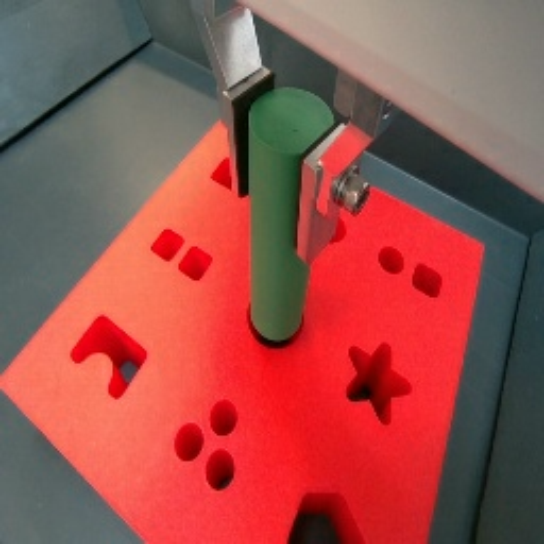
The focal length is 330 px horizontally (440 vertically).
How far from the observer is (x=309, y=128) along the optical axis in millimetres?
126

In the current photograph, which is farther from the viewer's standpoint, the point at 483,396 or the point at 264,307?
the point at 483,396

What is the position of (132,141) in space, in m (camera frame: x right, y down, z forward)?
(-0.147, -0.108, 0.364)

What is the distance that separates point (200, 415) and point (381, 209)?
6.73 inches

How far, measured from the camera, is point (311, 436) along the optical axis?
0.176 meters

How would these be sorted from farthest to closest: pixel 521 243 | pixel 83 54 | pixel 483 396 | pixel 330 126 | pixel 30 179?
pixel 83 54 > pixel 30 179 > pixel 521 243 > pixel 483 396 > pixel 330 126

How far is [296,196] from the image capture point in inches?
5.21

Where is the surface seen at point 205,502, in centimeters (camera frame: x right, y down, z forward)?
(-3.0, 8.5, 16.1)

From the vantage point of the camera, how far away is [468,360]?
24.9cm

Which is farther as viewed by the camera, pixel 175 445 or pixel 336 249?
pixel 336 249

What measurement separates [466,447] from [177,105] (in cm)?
38.0

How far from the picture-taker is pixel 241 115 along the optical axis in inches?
5.25

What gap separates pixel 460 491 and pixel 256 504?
0.138 m

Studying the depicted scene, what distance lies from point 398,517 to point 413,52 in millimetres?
158

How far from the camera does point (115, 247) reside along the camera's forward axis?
0.764 feet

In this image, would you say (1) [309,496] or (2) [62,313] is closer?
(1) [309,496]

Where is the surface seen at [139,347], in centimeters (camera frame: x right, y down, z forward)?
(-7.8, 3.5, 20.3)

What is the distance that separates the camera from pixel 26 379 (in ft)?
0.620

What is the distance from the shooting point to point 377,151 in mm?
351

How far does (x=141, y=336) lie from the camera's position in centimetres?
20.2

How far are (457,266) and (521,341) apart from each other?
2.87 inches

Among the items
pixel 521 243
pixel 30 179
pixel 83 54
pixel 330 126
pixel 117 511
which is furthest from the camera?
pixel 83 54

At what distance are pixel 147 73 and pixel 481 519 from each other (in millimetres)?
474
